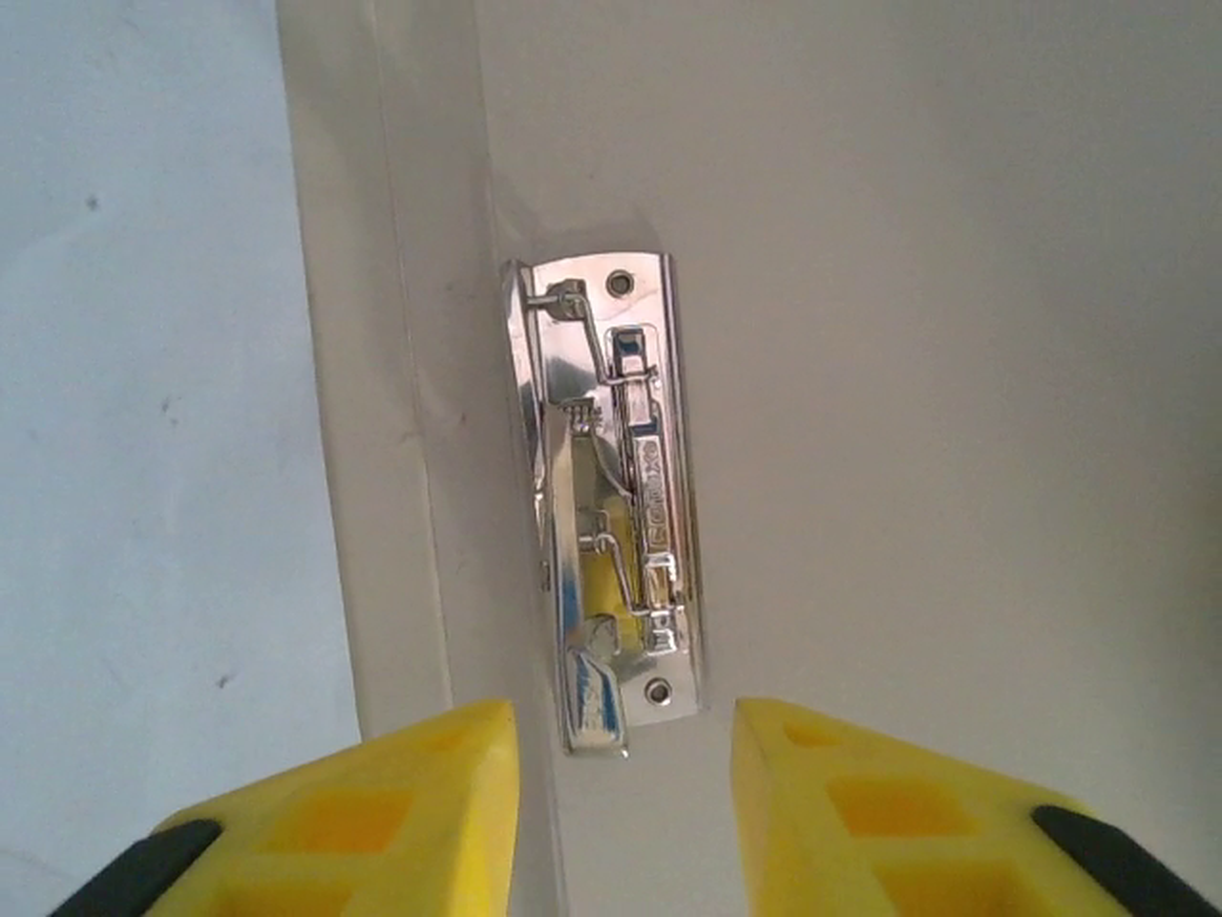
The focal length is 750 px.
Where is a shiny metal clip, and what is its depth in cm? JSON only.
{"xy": [610, 505], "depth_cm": 16.3}
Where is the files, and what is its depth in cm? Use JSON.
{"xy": [653, 478], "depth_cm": 16.4}
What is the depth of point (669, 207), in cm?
16.2
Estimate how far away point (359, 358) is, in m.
0.15
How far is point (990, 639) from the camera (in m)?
0.18
